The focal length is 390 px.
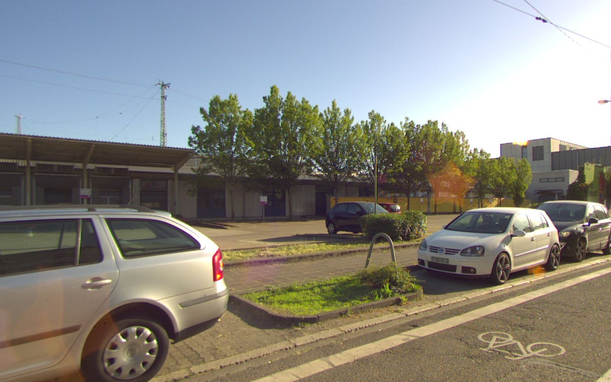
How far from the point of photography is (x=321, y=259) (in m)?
9.36

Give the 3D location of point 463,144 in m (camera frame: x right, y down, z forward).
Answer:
(17.16, -4.93, 41.17)

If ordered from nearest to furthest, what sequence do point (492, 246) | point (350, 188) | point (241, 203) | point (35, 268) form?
point (35, 268) → point (492, 246) → point (241, 203) → point (350, 188)

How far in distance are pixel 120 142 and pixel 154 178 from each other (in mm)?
5636

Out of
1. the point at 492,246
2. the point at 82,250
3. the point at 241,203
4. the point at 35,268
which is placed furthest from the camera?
the point at 241,203

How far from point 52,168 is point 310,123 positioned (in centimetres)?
1734

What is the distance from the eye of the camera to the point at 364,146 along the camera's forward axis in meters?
32.9

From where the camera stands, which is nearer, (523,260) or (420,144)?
(523,260)

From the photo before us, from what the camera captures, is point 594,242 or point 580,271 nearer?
point 580,271

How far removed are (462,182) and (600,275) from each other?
39.7 m

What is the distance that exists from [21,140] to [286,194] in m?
20.1

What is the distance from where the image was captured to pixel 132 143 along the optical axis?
24819mm

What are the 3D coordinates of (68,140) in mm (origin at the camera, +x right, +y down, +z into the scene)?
(-13553, -2806, 22936)

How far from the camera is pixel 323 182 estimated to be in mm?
39115

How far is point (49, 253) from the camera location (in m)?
4.21

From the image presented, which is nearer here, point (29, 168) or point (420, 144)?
point (29, 168)

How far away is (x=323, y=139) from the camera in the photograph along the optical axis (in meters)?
31.8

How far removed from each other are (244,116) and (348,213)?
15.2 m

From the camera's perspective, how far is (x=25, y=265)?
4119mm

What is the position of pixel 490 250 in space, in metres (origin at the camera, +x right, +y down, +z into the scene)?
(3.55, 1.10, 7.19)

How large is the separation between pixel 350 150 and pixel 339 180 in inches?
306

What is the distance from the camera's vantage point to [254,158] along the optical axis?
28045mm

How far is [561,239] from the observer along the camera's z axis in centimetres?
894
